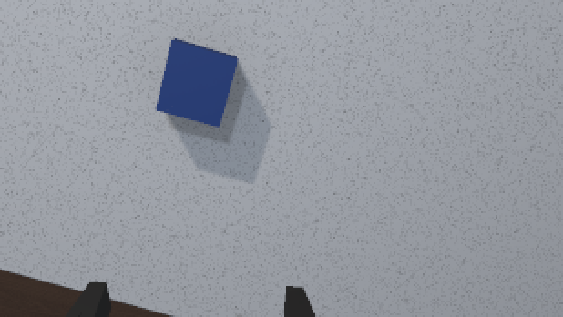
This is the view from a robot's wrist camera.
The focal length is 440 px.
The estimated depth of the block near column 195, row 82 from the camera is 9.4 inches.
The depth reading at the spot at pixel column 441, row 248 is 12.6 inches.
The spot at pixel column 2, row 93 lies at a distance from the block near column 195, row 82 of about 4.6 inches.
